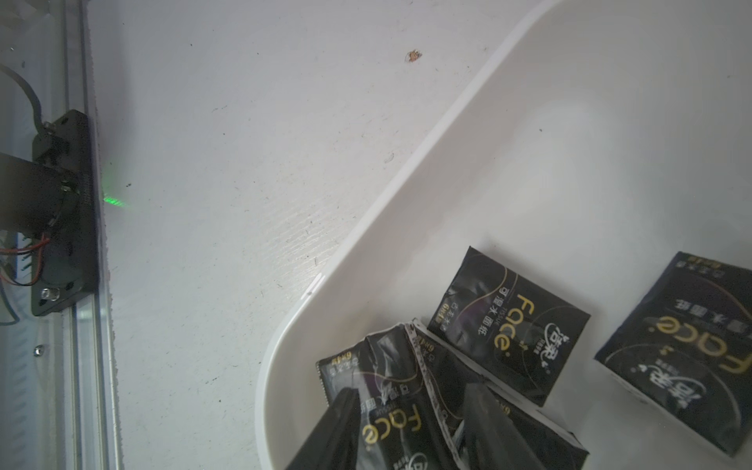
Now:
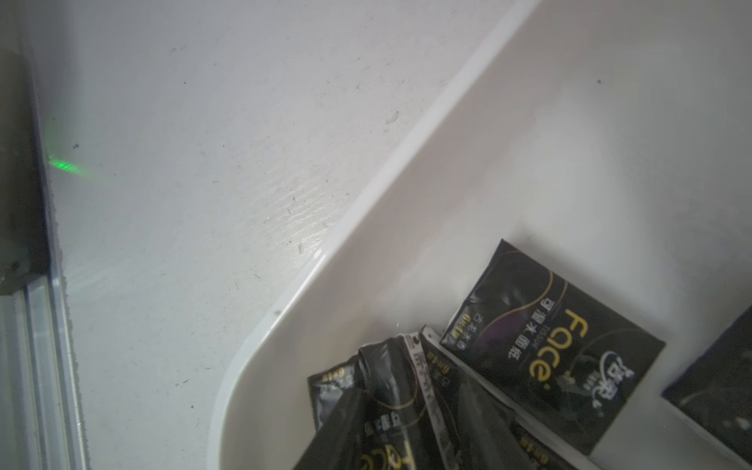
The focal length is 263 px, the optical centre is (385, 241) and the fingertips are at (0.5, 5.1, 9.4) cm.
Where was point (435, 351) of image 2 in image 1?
[423, 335]
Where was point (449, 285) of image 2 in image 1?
[433, 284]
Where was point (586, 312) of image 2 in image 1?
[532, 296]
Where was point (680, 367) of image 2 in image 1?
[606, 334]
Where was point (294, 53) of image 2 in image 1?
[313, 111]
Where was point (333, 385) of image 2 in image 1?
[341, 367]
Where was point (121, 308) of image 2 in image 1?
[160, 318]
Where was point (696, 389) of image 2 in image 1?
[614, 348]
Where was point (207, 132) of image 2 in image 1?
[240, 172]
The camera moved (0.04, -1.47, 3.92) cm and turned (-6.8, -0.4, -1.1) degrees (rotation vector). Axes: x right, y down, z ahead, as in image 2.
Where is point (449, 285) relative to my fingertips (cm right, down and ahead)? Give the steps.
Same point in image 1: (433, 284)
Lens distortion: small
Without the rotation = (433, 284) rotated by (6.8, 0.4, 1.1) degrees = (434, 253)
Disparity in y = 253 - 285 = -32 px
Pixels from centre = 253 - 241 = 12 px
Depth = (focal length * move down - pixels from centre * move ahead) / disparity = (263 * (-1.47) - 12 * 3.92) / (-32) = (-386.61 - 47.04) / (-32) = -433.65 / (-32) = 13.6 cm
Right of the camera ~ 3.3 cm
Down from the camera ~ 2.1 cm
From the fingertips = (right, down, depth) - fingertips = (3.3, 2.1, 13.6) - (0.5, 5.1, 9.4) = (2.8, -3.0, 4.2) cm
Would the fingertips close on that exact spot? no
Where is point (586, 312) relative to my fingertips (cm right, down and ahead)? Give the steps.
Same point in image 1: (532, 296)
Lens distortion: small
Without the rotation = (532, 296) rotated by (6.8, 0.4, 1.1) degrees = (531, 267)
Disparity in x = 531 - 586 = -55 px
Pixels from centre = 531 - 385 = 146 px
Depth = (focal length * move right - pixels from centre * move ahead) / disparity = (263 * 0.04 - 146 * 3.92) / (-55) = (10.52 - 572.32) / (-55) = -561.8 / (-55) = 10.2 cm
Right of the camera ~ 7.8 cm
Down from the camera ~ 2.6 cm
From the fingertips = (right, down, depth) - fingertips = (7.8, 2.6, 10.2) - (0.5, 5.1, 9.4) = (7.3, -2.5, 0.8) cm
Would the fingertips close on that exact spot? no
